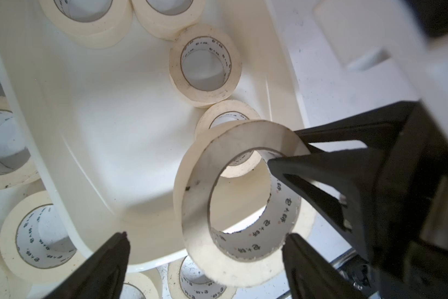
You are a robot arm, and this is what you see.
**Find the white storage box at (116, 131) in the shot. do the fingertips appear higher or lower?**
lower

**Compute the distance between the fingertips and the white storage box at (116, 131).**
25.2 cm

